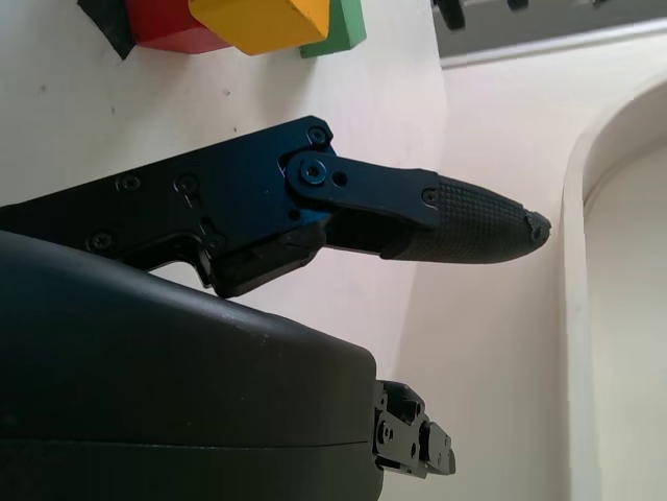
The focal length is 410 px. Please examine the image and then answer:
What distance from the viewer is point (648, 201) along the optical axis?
2.696 feet

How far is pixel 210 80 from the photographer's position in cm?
25.7

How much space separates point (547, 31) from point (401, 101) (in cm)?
83.7

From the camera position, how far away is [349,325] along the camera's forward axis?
17.50 inches

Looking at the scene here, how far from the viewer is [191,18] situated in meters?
0.190

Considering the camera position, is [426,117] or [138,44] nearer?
[138,44]

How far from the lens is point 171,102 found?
0.231m

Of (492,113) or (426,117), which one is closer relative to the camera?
(426,117)

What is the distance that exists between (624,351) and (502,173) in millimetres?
430

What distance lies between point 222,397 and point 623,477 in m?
0.777

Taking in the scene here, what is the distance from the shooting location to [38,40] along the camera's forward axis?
0.558 ft

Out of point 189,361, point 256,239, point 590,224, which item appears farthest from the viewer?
point 590,224

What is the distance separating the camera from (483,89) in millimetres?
1069

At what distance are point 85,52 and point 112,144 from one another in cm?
4.1

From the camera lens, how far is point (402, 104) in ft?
1.873

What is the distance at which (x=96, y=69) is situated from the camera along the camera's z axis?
0.192 m

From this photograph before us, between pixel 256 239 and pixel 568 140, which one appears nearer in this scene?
pixel 256 239

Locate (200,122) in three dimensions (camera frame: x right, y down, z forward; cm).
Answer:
(-8.7, -7.9, 25.1)

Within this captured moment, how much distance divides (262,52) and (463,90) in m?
1.009

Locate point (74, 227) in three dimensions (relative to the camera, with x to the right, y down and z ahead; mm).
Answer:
(-47, -4, 72)

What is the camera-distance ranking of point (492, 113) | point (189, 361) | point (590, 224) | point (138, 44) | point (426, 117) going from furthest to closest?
point (492, 113), point (590, 224), point (426, 117), point (138, 44), point (189, 361)

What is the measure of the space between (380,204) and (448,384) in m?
0.711

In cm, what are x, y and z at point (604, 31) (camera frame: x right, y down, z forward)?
(67.5, -56.4, 104.1)
